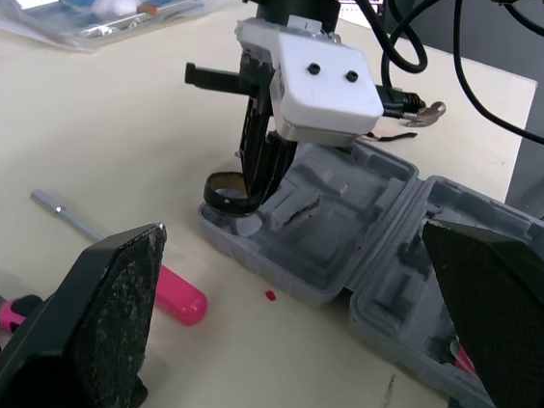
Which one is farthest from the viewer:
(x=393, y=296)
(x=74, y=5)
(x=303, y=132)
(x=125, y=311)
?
(x=74, y=5)

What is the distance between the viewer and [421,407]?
21.3 cm

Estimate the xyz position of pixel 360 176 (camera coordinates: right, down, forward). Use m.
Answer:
(0.082, -0.025, 0.355)

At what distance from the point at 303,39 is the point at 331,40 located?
0.019 metres

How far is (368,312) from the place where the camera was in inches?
9.18

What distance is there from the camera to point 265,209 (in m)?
0.301

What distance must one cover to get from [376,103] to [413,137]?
1.029 ft

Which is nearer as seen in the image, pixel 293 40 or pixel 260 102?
pixel 293 40

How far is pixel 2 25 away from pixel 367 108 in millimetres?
587

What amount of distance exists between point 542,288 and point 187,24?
0.692m

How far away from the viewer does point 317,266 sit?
263 mm

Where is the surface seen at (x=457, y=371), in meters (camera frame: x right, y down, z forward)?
(0.101, 0.091, 0.210)

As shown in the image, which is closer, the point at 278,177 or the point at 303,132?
the point at 303,132

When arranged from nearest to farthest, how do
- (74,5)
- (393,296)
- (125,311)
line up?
1. (125,311)
2. (393,296)
3. (74,5)

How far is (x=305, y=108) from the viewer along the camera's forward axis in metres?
0.153

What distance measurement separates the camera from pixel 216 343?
220mm

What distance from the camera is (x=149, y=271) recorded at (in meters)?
0.089

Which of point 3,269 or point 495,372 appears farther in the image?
point 3,269

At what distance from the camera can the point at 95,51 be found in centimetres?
50.2

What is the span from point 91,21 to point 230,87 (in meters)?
0.463

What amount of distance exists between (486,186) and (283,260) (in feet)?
0.838

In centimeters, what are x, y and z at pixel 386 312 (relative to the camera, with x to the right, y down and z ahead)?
(7.2, 6.8, 24.3)

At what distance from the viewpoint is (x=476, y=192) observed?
0.351 m
